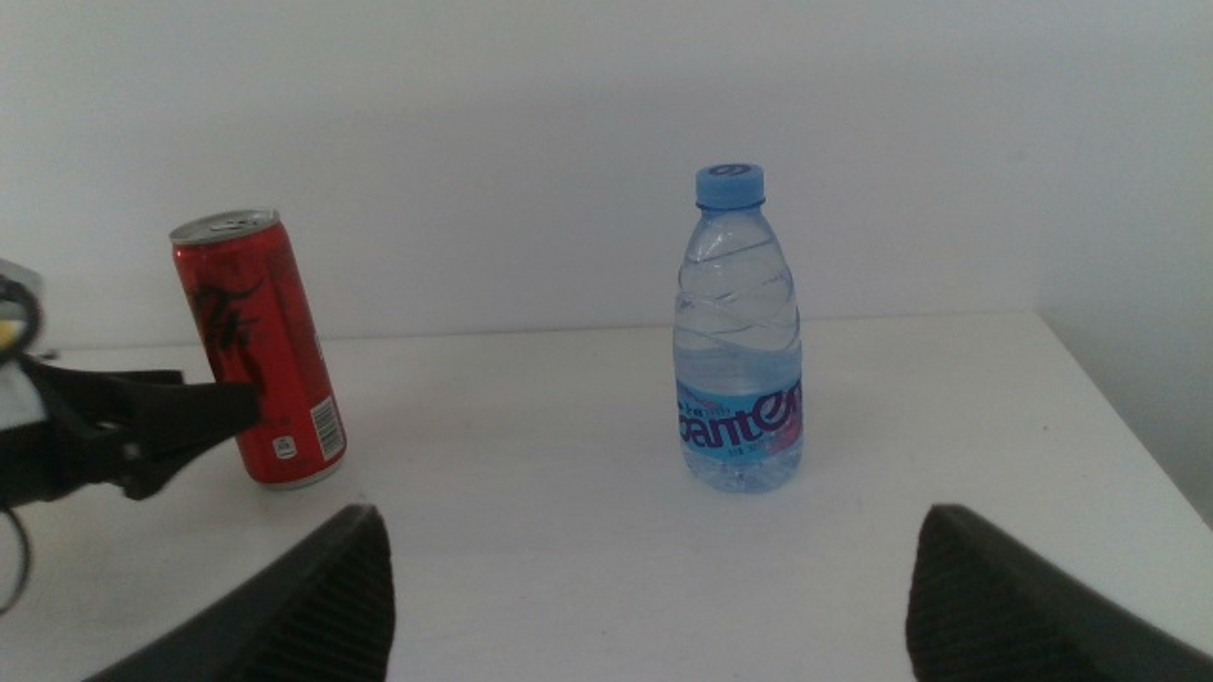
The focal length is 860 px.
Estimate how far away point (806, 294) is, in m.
0.63
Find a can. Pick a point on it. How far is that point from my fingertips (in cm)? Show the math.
Where the fingertips would meet: pixel (654, 567), depth ~ 11.9 cm
Can: pixel (260, 351), depth ~ 44.3 cm
Ahead = object depth - fingertip depth = 44.3 - 11.9 = 32.4 cm
Right of the fingertips ~ -18.5 cm
Down from the fingertips ~ -2.5 cm
Straight-line distance = sqrt(ahead**2 + right**2 + down**2) = sqrt(32.4**2 + (-18.5)**2 + (-2.5)**2) = 37.4 cm
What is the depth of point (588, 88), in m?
0.58
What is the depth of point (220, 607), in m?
0.09
